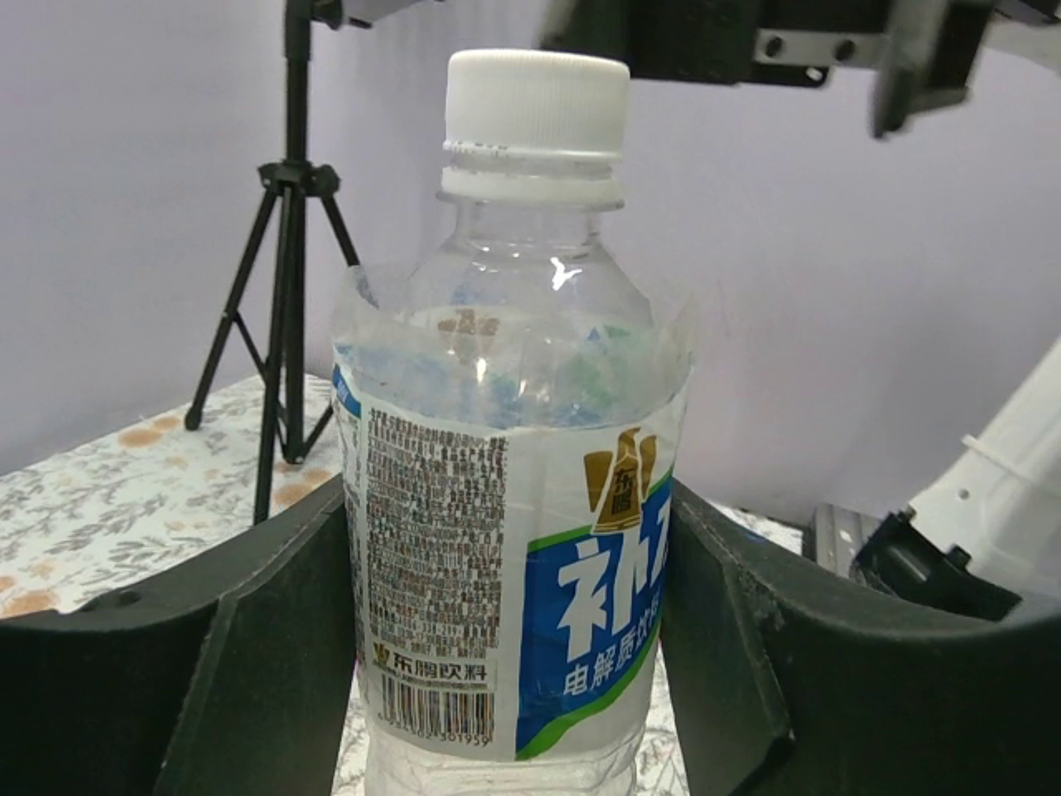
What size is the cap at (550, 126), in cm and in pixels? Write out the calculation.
Physical size ~ 2.7 cm
Edges: (447, 122), (624, 130)
Apparent size = sqrt((624 - 447)**2 + (130 - 122)**2) = 177 px
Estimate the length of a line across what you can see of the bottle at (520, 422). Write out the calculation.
Physical size ~ 5.5 cm
Edges: (339, 422), (680, 422)
Apparent size = 680 - 339 = 341 px
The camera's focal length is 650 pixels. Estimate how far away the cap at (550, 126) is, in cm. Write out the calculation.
Depth = focal length * physical size / apparent size = 650 * 2.7 / 177 = 9.9 cm
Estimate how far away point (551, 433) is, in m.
0.090
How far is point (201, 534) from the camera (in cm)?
56.2
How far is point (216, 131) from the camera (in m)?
0.740
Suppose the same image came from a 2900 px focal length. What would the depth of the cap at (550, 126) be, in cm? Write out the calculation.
Depth = focal length * physical size / apparent size = 2900 * 2.7 / 177 = 44.2 cm
